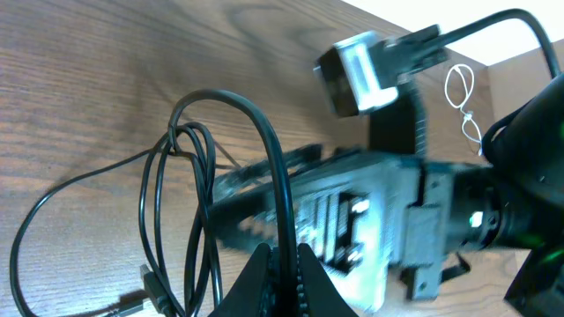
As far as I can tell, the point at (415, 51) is 5.8 in from the camera.
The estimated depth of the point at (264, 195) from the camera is 4.8 in.
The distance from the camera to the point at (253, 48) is 16.2 in.
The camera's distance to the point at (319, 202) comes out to 4.6 in.
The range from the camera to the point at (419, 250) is 4.7 in.
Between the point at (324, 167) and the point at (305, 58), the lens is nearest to the point at (324, 167).
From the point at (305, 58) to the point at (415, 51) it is 13.2 in.
